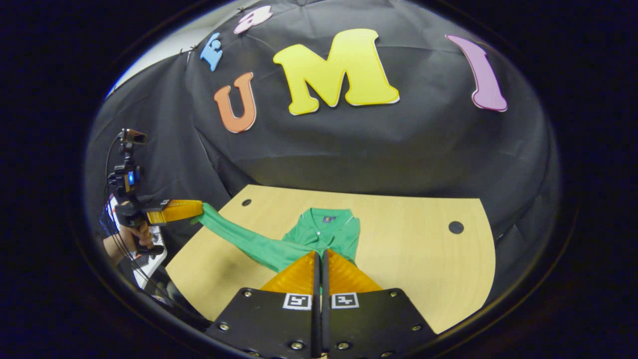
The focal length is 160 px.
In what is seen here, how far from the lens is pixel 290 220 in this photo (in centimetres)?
52.4

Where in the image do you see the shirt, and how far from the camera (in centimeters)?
[329,229], 44.5 centimeters

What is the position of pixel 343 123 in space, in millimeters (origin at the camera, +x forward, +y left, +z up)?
(439, -71, 204)

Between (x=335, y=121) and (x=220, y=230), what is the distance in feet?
1.420

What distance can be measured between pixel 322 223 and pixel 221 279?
0.390 m

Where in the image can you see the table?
[423, 259]

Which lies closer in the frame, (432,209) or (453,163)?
(453,163)

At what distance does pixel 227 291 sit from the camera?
290mm

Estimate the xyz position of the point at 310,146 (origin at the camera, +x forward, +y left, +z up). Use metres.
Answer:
(0.538, 0.033, 0.148)

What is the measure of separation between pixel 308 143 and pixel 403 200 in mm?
393

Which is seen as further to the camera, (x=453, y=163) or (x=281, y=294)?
(x=453, y=163)

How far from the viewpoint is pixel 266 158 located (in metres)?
0.659

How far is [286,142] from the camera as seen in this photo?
0.570m

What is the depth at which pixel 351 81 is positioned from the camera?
0.349 meters

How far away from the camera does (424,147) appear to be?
370mm

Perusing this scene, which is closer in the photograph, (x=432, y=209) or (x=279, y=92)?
(x=432, y=209)

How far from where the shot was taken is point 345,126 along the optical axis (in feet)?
1.453

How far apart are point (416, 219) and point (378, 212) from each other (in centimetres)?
12.6

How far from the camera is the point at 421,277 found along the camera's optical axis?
0.244 m
